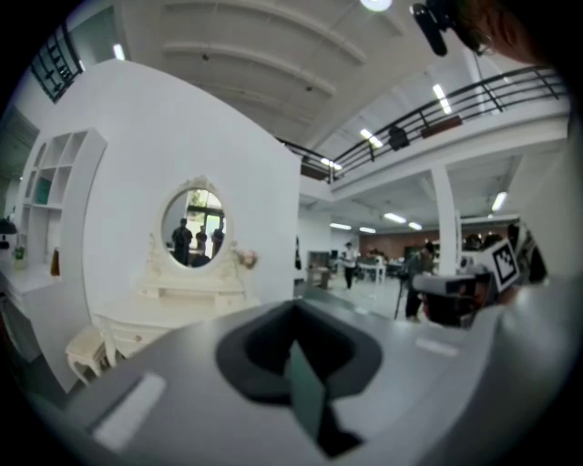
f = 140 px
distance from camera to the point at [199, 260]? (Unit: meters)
Close to 0.872 m.
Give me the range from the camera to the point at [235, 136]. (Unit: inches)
Depth: 39.5 in.
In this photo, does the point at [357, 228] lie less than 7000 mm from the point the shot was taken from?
Yes
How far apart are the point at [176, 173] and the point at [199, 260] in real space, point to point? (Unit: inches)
They're about 26.6 in apart.
